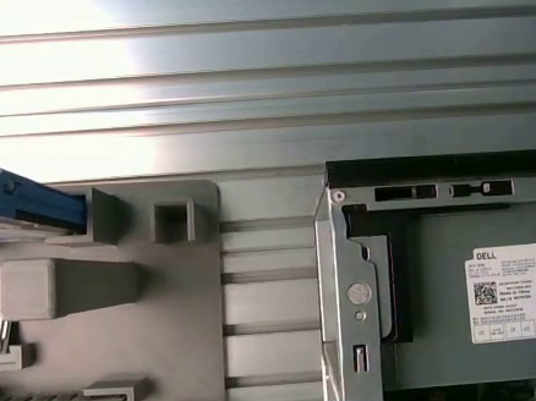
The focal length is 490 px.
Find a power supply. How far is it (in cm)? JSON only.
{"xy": [521, 296], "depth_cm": 21.8}
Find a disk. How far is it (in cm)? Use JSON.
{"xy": [11, 192], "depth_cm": 24.5}
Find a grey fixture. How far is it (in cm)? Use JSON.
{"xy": [107, 333], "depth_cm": 36.3}
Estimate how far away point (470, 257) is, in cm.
21.8
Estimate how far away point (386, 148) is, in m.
0.379
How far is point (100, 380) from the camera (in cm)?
36.2
